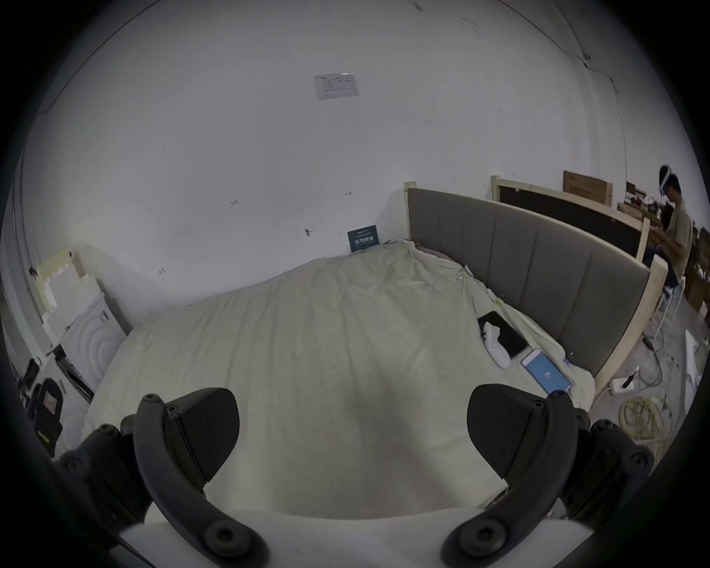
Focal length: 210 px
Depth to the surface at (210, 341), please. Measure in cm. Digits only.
69.9

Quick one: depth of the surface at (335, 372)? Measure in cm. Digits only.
52.4

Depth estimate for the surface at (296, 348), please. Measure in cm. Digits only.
61.7

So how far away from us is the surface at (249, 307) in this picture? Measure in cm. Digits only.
88.3

